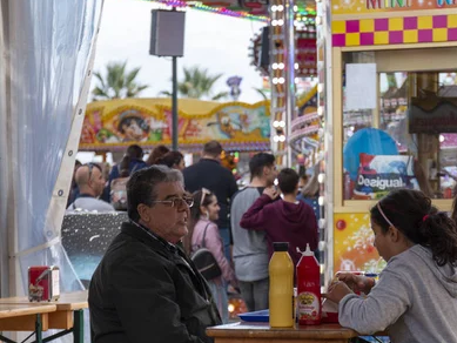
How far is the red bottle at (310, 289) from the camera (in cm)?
593.8
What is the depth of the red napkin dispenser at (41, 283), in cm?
807.5
